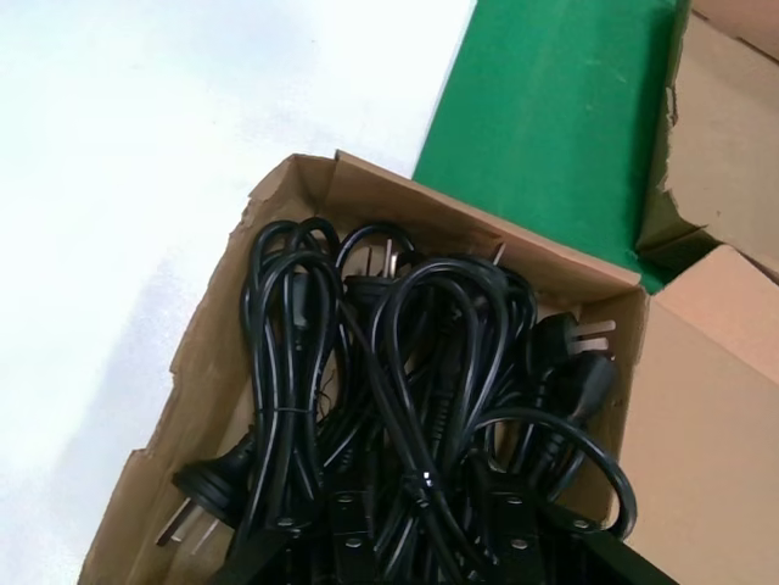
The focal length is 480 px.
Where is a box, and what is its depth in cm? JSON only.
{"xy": [345, 189], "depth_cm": 24.9}
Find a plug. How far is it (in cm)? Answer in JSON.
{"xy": [212, 484], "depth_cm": 20.0}
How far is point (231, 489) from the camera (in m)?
0.203
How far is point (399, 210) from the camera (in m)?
0.253
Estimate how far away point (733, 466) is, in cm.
27.5
